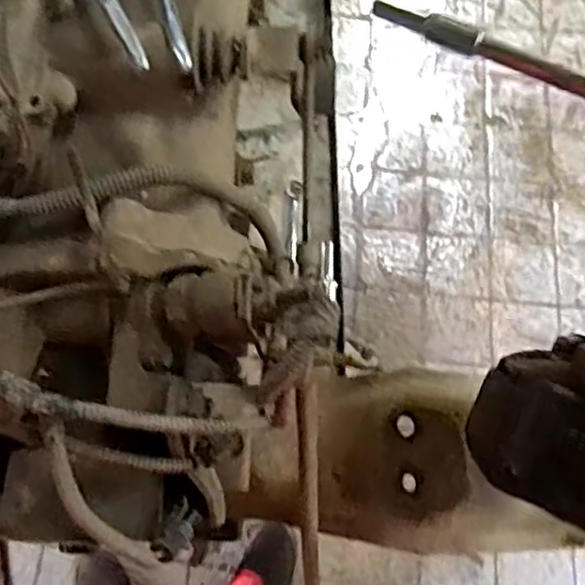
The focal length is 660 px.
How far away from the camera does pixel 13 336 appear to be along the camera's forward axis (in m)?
0.33

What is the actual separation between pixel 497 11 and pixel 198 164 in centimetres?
171.0

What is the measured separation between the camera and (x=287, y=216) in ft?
2.22

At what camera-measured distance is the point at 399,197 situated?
1618 mm

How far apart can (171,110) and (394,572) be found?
126.0 cm

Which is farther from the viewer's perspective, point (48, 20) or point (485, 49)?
point (485, 49)

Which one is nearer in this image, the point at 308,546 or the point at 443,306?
the point at 308,546

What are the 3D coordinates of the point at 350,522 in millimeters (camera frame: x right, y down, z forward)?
(42, 167, 502)

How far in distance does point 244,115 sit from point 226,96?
36.7 cm

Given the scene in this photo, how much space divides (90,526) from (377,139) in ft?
4.83

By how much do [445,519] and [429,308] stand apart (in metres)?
1.07

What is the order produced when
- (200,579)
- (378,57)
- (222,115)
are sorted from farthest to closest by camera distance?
(378,57)
(200,579)
(222,115)

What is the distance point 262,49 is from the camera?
1.156 ft

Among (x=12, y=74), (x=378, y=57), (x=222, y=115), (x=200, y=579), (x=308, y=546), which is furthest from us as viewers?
(x=378, y=57)

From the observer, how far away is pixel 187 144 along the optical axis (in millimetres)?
348

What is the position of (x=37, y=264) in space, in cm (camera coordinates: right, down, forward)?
(-12.6, -1.4, 31.7)

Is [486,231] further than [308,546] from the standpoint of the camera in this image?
Yes

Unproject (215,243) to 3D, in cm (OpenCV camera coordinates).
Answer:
(-4.1, -2.6, 34.1)

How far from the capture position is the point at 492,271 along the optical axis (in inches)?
61.62

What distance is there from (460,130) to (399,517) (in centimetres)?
134.4

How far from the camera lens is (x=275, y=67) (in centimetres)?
36.2

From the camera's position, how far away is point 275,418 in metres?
0.33

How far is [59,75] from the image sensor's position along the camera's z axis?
0.33 metres
